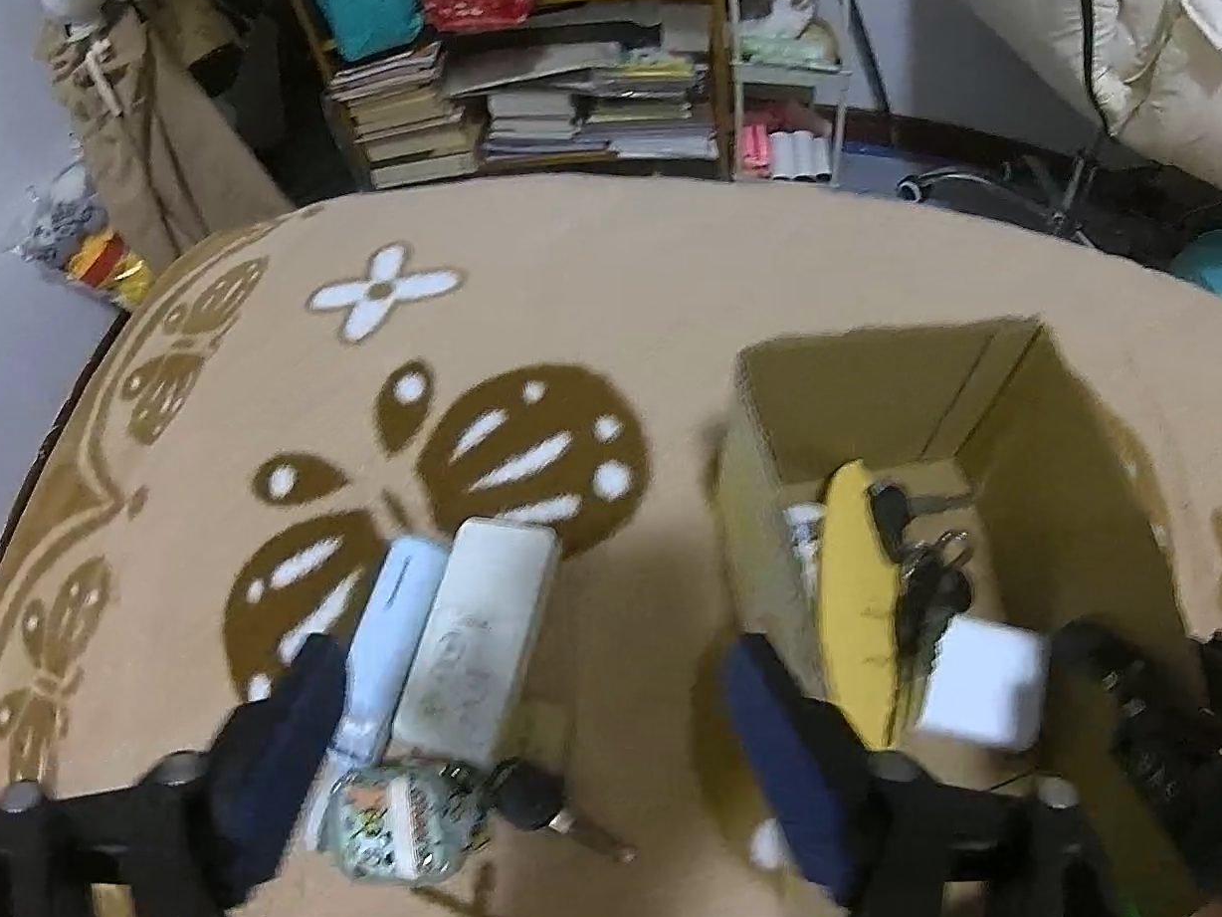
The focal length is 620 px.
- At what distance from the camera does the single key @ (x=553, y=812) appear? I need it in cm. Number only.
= 22.9
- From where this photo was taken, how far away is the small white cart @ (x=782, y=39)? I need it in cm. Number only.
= 74.5
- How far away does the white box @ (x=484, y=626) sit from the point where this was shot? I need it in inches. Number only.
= 10.4
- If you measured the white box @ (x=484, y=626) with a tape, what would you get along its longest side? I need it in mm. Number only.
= 113
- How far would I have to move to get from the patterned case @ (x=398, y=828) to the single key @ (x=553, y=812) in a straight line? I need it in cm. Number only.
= 6.5
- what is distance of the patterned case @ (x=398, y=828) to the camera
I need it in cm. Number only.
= 21.9
